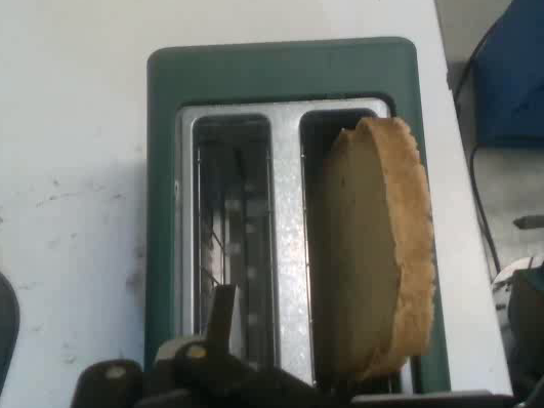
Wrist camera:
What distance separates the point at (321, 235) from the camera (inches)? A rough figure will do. about 12 inches
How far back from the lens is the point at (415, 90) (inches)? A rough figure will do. about 11 inches
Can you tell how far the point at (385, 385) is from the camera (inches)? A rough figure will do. about 10 inches
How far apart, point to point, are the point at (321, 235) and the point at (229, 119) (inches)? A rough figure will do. about 3 inches
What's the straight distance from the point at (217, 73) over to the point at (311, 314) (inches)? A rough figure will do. about 5 inches
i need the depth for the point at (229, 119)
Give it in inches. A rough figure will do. about 11 inches
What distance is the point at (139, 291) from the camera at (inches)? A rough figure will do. about 17 inches
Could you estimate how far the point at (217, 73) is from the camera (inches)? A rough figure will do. about 11 inches
